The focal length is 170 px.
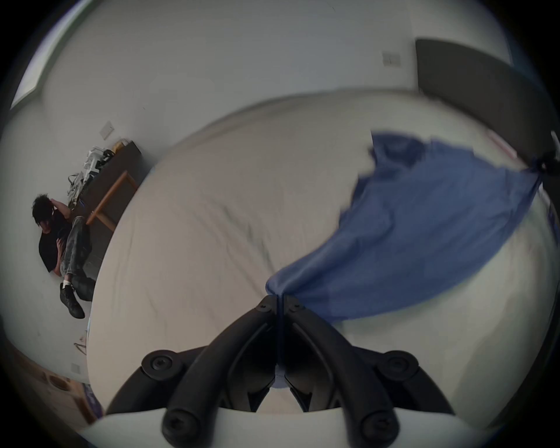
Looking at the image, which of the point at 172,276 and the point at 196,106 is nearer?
the point at 172,276

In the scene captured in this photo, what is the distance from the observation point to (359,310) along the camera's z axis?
0.141 meters

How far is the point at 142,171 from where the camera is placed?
107.0 cm

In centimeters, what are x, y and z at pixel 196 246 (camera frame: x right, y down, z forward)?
(-15.6, 4.1, 28.2)

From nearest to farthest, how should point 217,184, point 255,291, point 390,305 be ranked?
point 390,305 < point 255,291 < point 217,184

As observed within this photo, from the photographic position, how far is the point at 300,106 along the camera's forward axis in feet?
2.207

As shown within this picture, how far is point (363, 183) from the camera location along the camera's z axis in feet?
0.810

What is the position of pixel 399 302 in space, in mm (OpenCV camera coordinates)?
(129, 84, 135)

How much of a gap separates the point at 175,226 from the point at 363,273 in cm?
38.8

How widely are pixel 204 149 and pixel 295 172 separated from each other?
1.664ft

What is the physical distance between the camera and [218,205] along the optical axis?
1.109 feet

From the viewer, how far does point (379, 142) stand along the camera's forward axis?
0.945 feet

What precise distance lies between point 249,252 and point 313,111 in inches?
25.44

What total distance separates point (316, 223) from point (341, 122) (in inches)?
16.78

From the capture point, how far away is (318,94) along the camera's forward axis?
0.786 m

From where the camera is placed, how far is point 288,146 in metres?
0.421

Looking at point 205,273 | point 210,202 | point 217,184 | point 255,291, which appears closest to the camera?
point 255,291

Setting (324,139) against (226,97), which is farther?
(226,97)

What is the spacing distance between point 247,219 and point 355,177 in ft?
0.710

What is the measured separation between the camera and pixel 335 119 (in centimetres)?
48.4

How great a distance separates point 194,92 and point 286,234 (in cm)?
112.8

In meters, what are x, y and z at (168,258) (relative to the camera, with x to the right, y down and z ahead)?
(-0.230, 0.070, 0.286)

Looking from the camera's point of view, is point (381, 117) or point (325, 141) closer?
point (325, 141)
